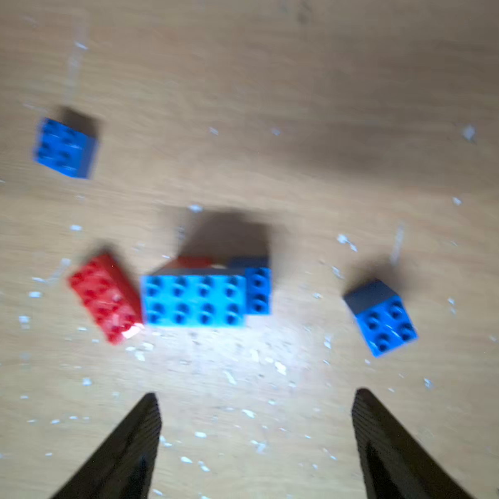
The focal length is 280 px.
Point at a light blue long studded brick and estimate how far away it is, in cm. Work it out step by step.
Position in the image: (182, 300)
Edge pixels: (142, 300), (245, 300)
Size in the image = 245 - 142 = 103 px
Actual size ≈ 6.5 cm
Depth = focal length * actual size / size in the image = 280 * 6.5 / 103 = 17.7 cm
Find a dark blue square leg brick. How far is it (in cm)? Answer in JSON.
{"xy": [374, 302], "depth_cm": 19.2}
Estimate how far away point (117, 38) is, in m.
0.209
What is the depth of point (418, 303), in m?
0.221
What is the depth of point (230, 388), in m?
0.244
